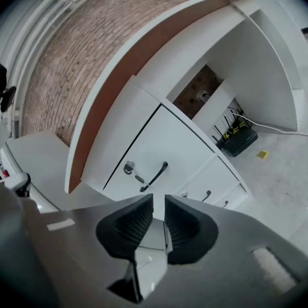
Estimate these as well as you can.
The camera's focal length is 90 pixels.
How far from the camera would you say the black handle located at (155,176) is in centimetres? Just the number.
22.4
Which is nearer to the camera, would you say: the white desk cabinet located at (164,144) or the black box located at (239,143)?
white desk cabinet
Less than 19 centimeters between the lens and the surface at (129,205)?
Yes.
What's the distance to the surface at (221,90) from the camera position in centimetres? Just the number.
48.6
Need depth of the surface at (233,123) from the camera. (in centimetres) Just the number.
64.4
